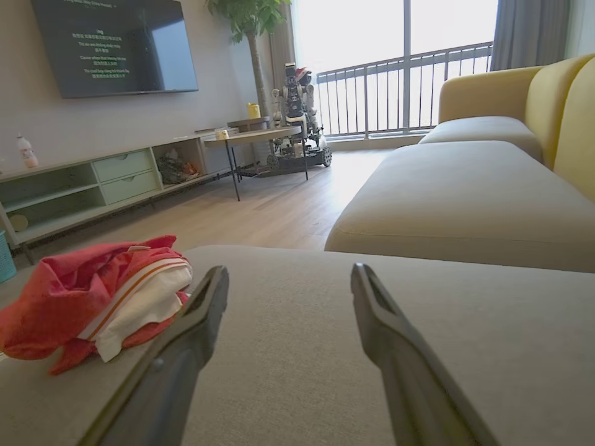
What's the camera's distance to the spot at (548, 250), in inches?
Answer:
20.8 in
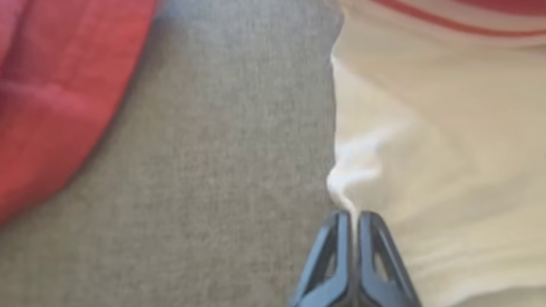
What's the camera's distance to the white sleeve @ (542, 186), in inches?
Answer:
4.3 in
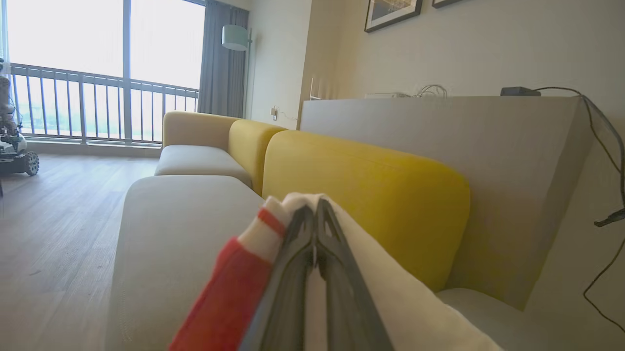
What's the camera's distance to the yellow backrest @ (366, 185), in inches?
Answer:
27.3 in
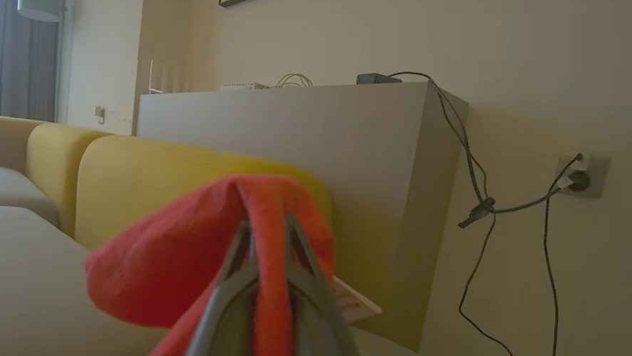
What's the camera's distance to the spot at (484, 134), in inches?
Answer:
34.4 in
